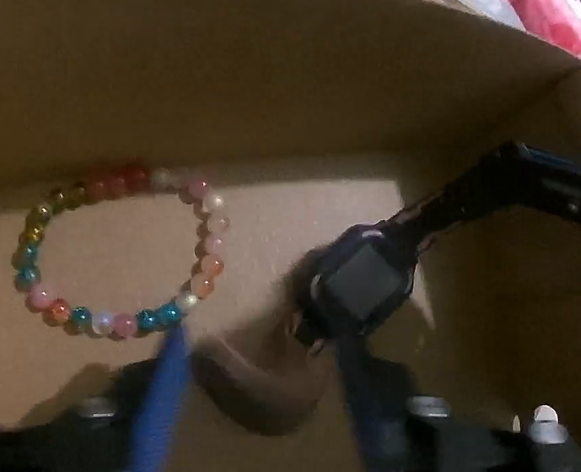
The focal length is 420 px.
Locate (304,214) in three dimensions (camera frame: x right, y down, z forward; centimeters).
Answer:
(0.7, -1.1, 20.1)

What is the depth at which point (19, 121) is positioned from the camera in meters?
0.114

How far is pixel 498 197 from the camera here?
0.146 metres

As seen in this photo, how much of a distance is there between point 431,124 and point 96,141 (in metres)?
0.166

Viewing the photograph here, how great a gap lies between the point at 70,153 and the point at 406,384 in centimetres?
14.3

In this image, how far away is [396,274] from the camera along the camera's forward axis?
6.56 inches

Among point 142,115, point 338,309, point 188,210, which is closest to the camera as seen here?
point 142,115

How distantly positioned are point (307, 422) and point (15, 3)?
19.1 centimetres

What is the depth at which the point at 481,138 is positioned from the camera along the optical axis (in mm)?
233

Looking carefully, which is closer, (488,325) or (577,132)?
(577,132)

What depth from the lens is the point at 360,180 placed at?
219 mm

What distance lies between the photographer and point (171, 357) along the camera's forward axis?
0.100 m

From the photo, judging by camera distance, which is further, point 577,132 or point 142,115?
point 577,132

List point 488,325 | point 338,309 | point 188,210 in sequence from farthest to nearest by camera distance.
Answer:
point 488,325 → point 188,210 → point 338,309

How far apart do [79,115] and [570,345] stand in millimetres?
266

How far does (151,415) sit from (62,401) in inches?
3.76

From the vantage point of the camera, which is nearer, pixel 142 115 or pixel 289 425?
pixel 142 115

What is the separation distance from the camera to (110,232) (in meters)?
0.165

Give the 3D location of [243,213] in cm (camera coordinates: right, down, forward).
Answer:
(-2.2, -1.1, 19.0)

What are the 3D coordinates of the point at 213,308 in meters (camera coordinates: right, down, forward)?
(-0.033, 0.031, 0.174)

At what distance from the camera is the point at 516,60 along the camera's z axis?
155mm

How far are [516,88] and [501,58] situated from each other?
0.036 meters

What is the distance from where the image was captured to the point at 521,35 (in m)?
0.137
